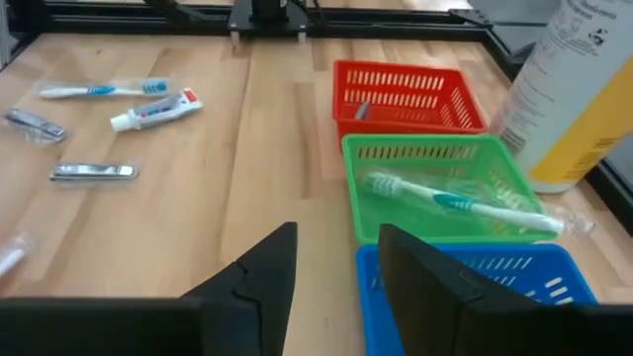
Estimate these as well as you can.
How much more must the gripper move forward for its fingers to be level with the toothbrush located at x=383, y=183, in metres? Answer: 0.185 m from the fingertips.
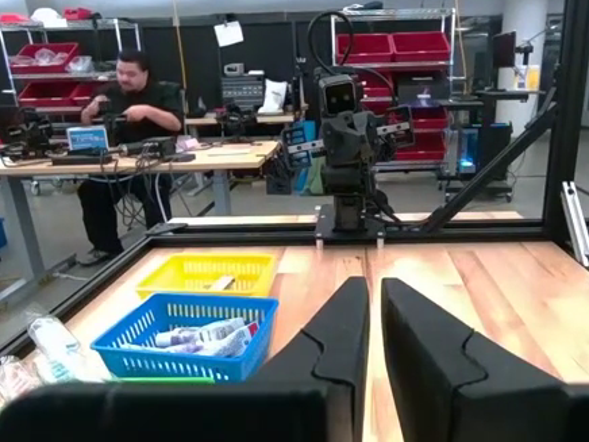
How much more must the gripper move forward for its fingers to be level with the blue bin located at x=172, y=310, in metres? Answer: 0.342 m from the fingertips.
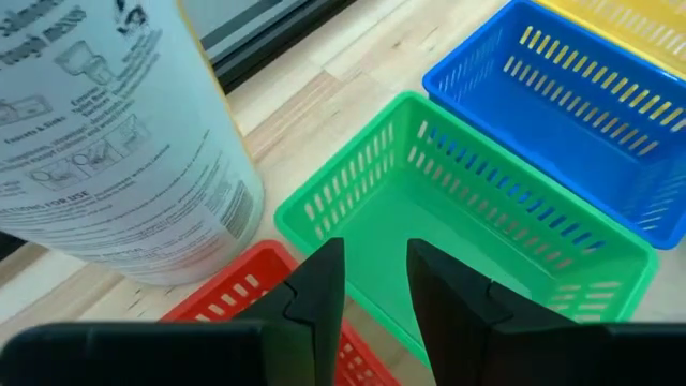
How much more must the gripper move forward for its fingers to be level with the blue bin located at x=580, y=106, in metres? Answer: 0.163 m from the fingertips.
